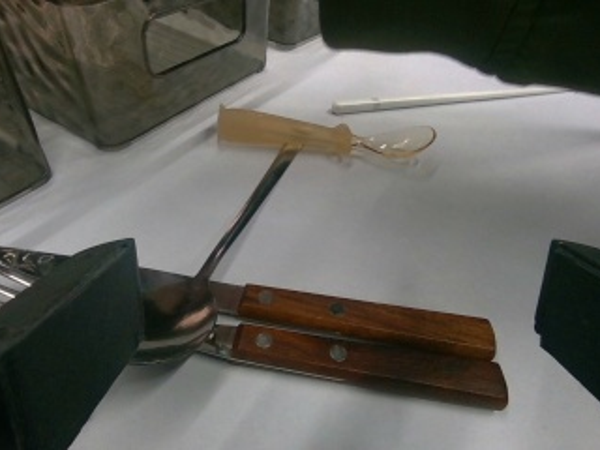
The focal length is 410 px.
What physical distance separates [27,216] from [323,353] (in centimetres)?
14.7

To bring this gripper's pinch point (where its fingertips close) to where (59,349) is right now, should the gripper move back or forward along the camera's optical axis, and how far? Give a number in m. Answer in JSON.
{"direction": "back", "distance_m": 0.053}

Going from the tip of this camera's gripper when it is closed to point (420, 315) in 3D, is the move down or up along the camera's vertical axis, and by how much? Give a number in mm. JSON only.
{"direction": "down", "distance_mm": 27}

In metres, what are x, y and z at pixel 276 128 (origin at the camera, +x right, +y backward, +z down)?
(-0.014, -0.239, -0.057)

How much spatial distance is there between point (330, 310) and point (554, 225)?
0.15m

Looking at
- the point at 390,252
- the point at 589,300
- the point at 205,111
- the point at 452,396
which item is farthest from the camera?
the point at 205,111

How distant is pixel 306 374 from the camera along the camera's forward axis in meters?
0.14

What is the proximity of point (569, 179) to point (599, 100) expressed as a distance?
0.483 ft

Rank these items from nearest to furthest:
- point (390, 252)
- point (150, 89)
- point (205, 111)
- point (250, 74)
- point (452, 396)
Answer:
point (452, 396), point (390, 252), point (150, 89), point (205, 111), point (250, 74)

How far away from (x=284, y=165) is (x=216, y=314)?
0.367 ft

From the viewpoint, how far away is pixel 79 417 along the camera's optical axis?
0.07 metres

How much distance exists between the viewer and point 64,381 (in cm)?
6.2

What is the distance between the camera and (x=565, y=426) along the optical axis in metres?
0.14

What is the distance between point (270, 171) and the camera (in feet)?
0.74

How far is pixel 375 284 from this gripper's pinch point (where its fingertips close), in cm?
7.4

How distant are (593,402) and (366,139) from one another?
0.577 feet

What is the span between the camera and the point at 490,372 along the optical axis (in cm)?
14.5

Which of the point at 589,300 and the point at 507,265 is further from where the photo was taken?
the point at 507,265

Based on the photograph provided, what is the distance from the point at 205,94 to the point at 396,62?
0.584 feet

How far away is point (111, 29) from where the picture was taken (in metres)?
0.19

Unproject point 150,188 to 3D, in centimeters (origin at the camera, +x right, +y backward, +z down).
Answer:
(-7.6, -20.7, -1.9)

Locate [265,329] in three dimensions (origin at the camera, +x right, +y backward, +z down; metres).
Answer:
(-0.013, -0.147, 0.038)

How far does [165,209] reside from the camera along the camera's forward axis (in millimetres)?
198

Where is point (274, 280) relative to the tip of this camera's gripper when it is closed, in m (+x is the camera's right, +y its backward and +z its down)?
(-0.021, -0.063, 0.016)

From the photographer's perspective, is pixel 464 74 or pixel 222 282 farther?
pixel 464 74

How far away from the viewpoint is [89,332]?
2.65 inches

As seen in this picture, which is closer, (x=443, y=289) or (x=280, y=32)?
(x=443, y=289)
